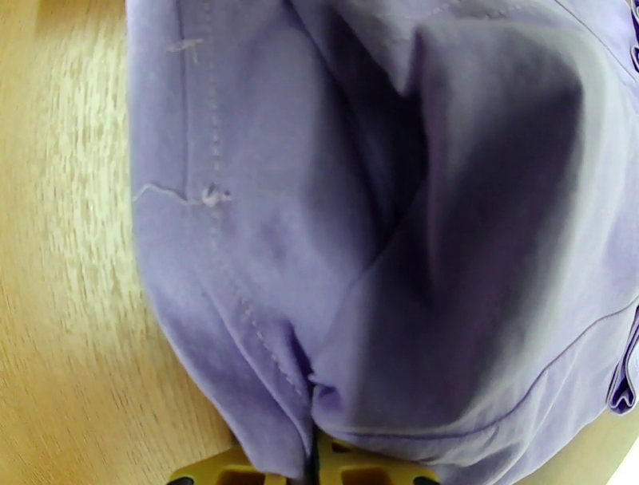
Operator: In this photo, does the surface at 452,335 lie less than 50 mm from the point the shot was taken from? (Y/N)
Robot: N
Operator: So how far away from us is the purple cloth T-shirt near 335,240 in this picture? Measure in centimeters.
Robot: It's roughly 6.6 cm from the lens.
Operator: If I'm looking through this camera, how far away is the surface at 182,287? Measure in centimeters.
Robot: Roughly 6.6 cm from the viewpoint.
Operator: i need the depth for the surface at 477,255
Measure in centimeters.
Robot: Roughly 6.4 cm from the viewpoint.
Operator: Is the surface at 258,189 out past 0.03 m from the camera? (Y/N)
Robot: Y
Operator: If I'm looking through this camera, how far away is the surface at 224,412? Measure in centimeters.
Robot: The camera is 6.7 cm from the surface at 224,412.
